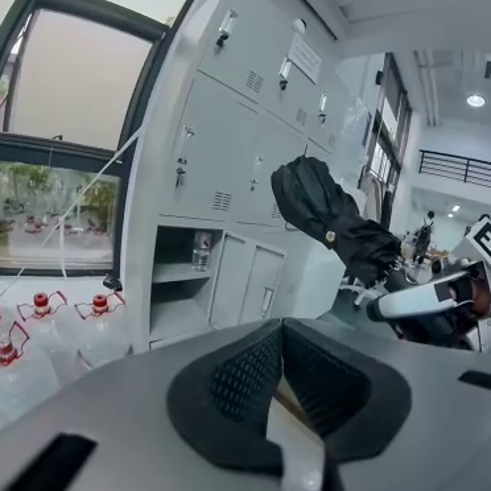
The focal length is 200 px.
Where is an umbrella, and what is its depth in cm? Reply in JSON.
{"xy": [313, 203], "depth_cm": 25.8}
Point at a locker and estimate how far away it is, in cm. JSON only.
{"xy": [210, 161], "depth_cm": 62.4}
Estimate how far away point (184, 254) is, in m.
0.912
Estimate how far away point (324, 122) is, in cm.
97.0
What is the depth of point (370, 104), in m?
2.198
